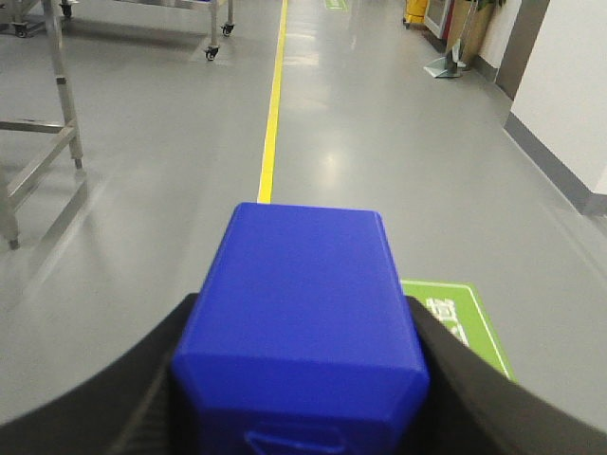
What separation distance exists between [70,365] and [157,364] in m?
1.341

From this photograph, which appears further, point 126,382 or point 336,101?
point 336,101

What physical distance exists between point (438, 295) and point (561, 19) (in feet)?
5.640

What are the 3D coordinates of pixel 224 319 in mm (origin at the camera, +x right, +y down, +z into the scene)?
(-16, 22, 93)

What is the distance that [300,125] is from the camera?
266.6 cm

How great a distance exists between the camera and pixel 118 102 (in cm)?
265.8

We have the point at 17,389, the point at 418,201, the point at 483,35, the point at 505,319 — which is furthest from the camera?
the point at 483,35

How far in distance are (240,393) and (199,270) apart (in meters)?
1.547

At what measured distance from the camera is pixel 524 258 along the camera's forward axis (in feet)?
6.058

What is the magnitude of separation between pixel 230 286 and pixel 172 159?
2.182 meters

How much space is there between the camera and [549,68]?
247.4cm

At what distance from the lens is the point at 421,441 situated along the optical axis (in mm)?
87

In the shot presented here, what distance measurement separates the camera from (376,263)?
0.392 ft

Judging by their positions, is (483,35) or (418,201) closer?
(418,201)

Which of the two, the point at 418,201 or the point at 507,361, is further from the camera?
the point at 418,201

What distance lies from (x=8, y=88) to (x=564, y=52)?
298.5 centimetres

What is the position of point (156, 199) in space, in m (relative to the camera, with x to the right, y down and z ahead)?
(-0.602, -0.050, 1.904)

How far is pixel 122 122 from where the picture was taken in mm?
2448

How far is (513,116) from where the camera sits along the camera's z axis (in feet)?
9.170

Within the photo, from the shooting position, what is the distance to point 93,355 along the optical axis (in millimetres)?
1263

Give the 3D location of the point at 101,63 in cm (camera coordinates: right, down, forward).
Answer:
(-134.5, -98.3, 313.6)

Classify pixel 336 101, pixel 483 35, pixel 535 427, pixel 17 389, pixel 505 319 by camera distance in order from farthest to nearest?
pixel 483 35, pixel 336 101, pixel 505 319, pixel 17 389, pixel 535 427
